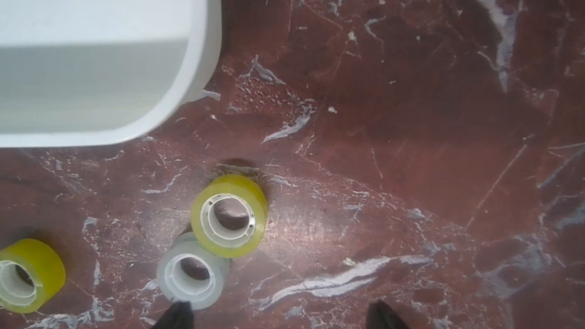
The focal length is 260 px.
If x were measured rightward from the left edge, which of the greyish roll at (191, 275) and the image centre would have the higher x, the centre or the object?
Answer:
the centre
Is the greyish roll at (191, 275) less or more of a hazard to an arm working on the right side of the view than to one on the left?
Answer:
less
